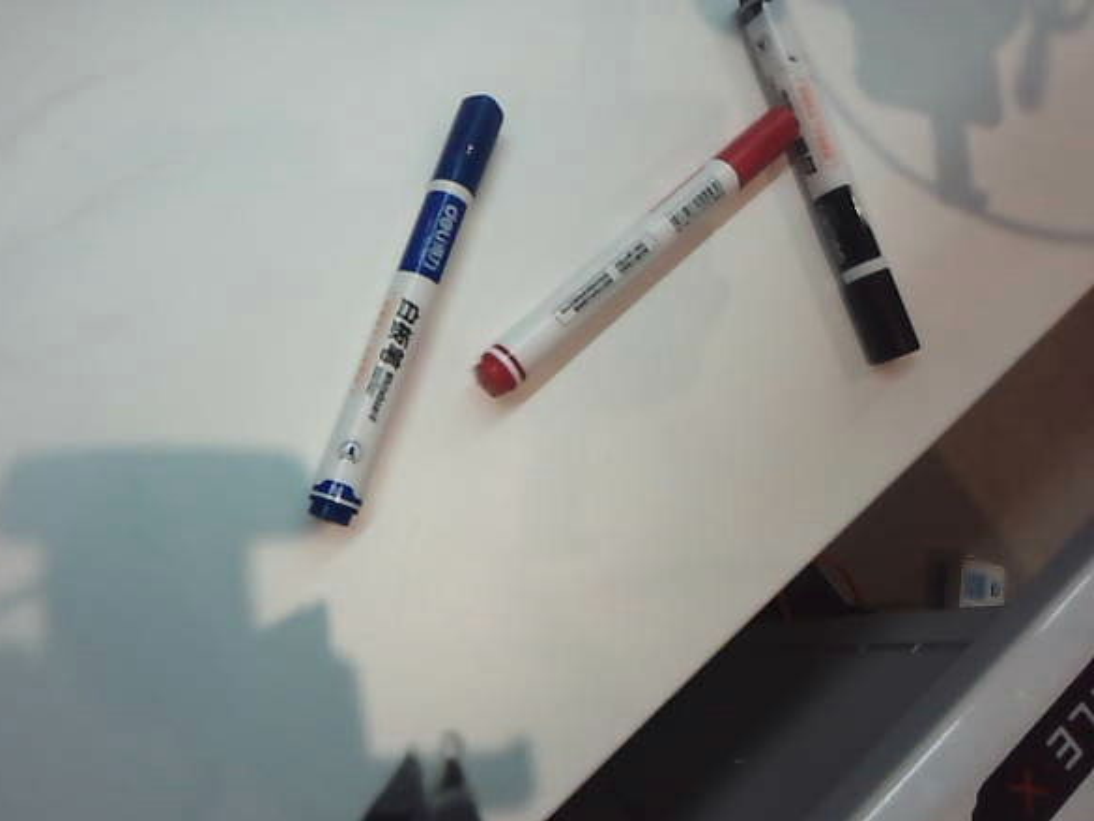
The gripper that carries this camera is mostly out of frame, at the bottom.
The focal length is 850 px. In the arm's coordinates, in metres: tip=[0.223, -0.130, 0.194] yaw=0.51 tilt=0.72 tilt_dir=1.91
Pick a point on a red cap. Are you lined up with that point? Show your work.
Red cap: at (760, 144)
Going straight down, the gripper lands at: (394, 682)
Offset right in the image: about 0.116 m
Offset up in the image: about 0.185 m
Image right, in the arm's axes = (cos(yaw), sin(yaw)) = (cos(0.51), sin(0.51)) = (0.873, 0.488)
Image up, in the arm's axes = (-sin(yaw), cos(yaw)) = (-0.488, 0.873)
Move = offset right * image right + offset up * image up = 0.116 * (0.873, 0.488) + 0.185 * (-0.488, 0.873) = (0.011, 0.218) m
Target = tip + move = (0.223, -0.130) + (0.011, 0.218) = (0.234, 0.088) m
Length of the move = sqrt(0.011^2 + 0.218^2) = 0.218 m
Lined up (within 0.02 m)? 0.218 >= 0.02, so no
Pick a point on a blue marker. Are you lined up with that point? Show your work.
Blue marker: at (339, 485)
Going straight down, the gripper lands at: (394, 682)
Offset right in the image: about -0.020 m
Offset up in the image: about 0.057 m
Image right, in the arm's axes = (cos(yaw), sin(yaw)) = (cos(0.51), sin(0.51)) = (0.873, 0.488)
Image up, in the arm's axes = (-sin(yaw), cos(yaw)) = (-0.488, 0.873)
Move = offset right * image right + offset up * image up = -0.020 * (0.873, 0.488) + 0.057 * (-0.488, 0.873) = (-0.045, 0.040) m
Target = tip + move = (0.223, -0.130) + (-0.045, 0.040) = (0.178, -0.090) m
Length of the move = sqrt((-0.045)^2 + 0.040^2) = 0.060 m
Lined up (within 0.02 m)? 0.060 >= 0.02, so no
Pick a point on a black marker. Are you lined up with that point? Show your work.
Black marker: at (872, 294)
Going straight down, the gripper lands at: (394, 682)
Offset right in the image: about 0.160 m
Offset up in the image: about 0.136 m
Image right, in the arm's axes = (cos(yaw), sin(yaw)) = (cos(0.51), sin(0.51)) = (0.873, 0.488)
Image up, in the arm's axes = (-sin(yaw), cos(yaw)) = (-0.488, 0.873)
Move = offset right * image right + offset up * image up = 0.160 * (0.873, 0.488) + 0.136 * (-0.488, 0.873) = (0.073, 0.197) m
Target = tip + move = (0.223, -0.130) + (0.073, 0.197) = (0.296, 0.067) m
Length of the move = sqrt(0.073^2 + 0.197^2) = 0.210 m
Lined up (within 0.02 m)? 0.210 >= 0.02, so no
